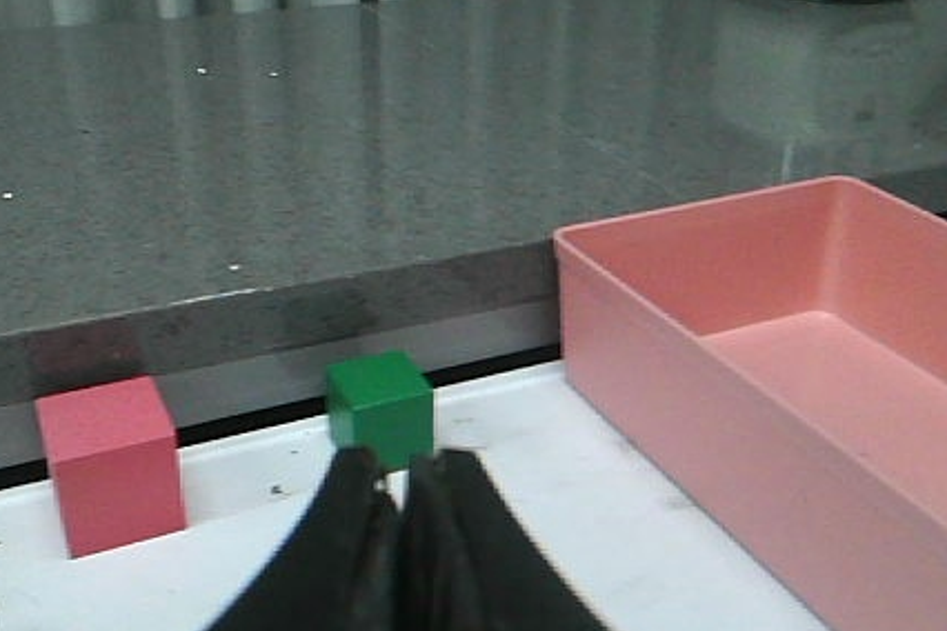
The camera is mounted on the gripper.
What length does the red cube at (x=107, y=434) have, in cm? Around 8 cm.
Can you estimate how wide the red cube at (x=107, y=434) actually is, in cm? Around 6 cm.
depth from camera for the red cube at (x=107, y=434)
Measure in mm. Around 541 mm.
